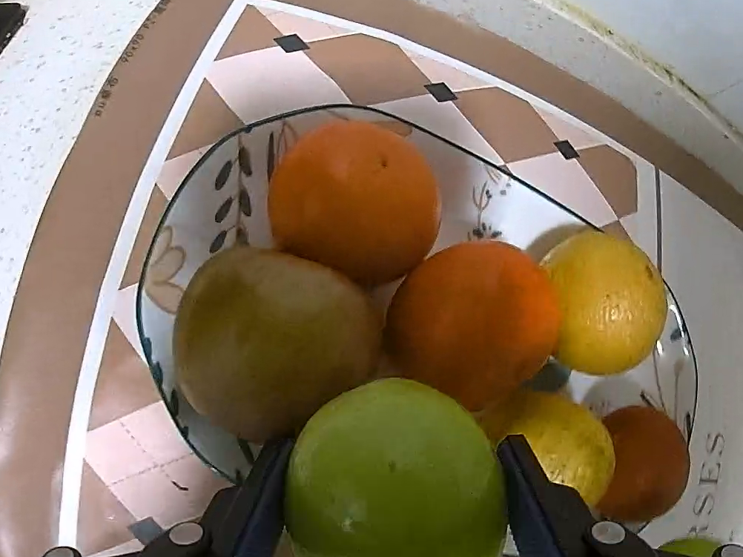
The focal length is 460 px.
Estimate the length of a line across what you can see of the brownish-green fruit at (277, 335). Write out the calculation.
Physical size ≈ 5.6 cm
Edge pixels: (229, 433), (314, 262)
Apparent size = √((314 - 229)² + (433 - 262)²) = 191 px
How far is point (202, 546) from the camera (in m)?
0.070
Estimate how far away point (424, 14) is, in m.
0.224
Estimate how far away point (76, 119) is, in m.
0.162
